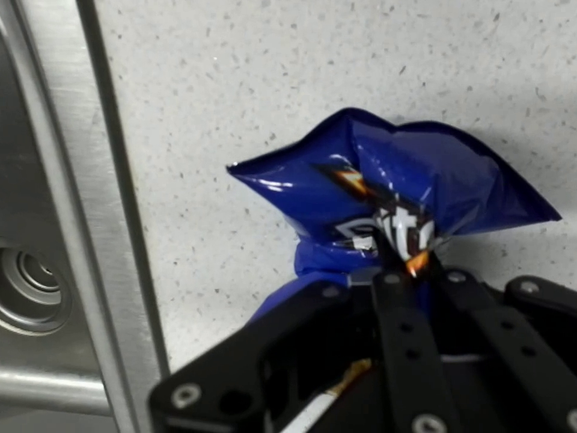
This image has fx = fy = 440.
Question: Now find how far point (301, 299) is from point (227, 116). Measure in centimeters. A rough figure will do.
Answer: 12

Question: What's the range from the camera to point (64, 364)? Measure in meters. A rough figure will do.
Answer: 0.49

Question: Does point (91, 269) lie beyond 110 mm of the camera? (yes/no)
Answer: Yes

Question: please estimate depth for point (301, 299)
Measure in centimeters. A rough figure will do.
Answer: 12

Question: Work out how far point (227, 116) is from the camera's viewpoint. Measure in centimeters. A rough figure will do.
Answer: 20

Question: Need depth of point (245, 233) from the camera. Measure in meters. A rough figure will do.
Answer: 0.23

